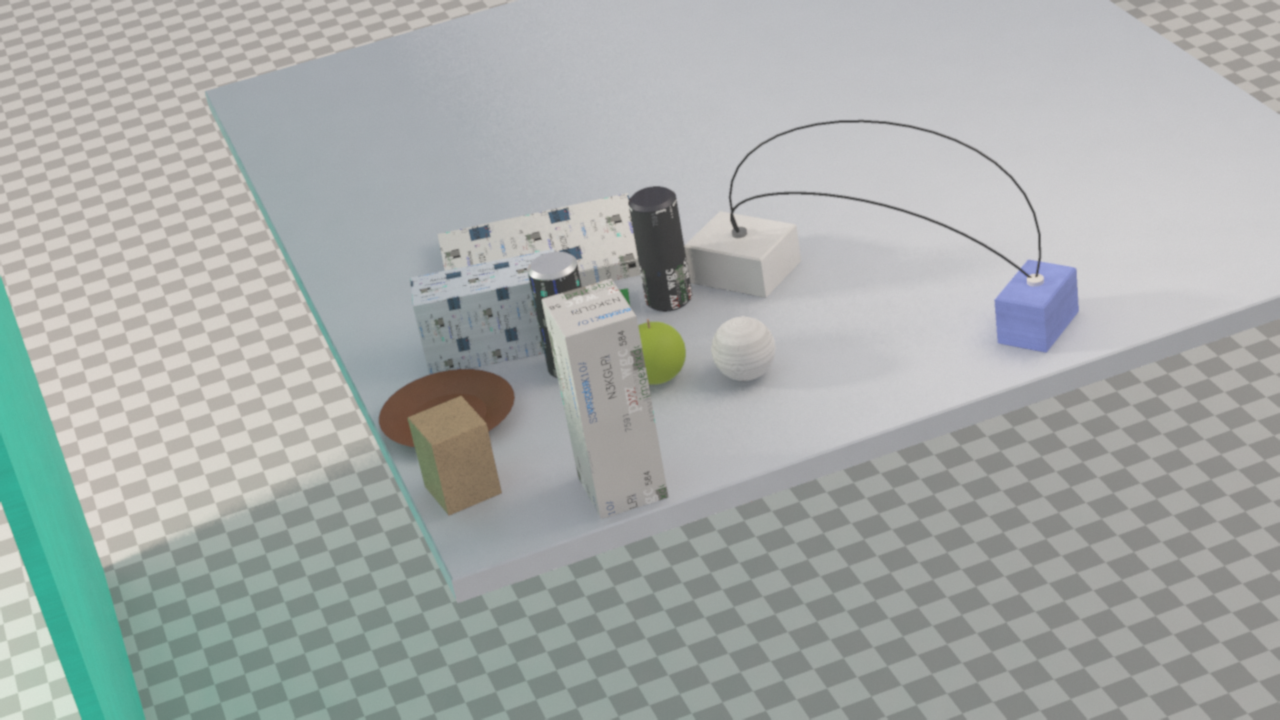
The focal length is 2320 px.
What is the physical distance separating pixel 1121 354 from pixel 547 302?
60.6cm

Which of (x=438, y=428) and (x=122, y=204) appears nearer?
(x=438, y=428)

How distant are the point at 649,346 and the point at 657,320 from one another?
14.9 centimetres

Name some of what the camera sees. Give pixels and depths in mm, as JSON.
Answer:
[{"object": "plate", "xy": [442, 388], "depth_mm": 2484}]

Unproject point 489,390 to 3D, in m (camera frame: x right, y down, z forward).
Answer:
(-0.160, 0.032, 2.463)

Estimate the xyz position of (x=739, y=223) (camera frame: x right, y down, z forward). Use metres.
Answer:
(0.112, -0.153, 2.599)

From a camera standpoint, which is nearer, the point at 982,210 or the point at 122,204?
the point at 982,210

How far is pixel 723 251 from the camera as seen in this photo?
2.553m

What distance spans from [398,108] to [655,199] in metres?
0.706

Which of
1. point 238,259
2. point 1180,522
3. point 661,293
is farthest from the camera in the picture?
point 238,259

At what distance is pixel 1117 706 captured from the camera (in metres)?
2.971

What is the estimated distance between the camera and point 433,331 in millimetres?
2493

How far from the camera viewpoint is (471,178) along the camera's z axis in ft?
9.509

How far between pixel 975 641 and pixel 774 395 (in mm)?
860

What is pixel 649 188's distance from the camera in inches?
99.39

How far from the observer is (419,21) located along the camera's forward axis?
512.4 centimetres

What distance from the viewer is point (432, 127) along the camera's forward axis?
3.035 metres

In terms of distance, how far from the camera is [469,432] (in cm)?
226.8
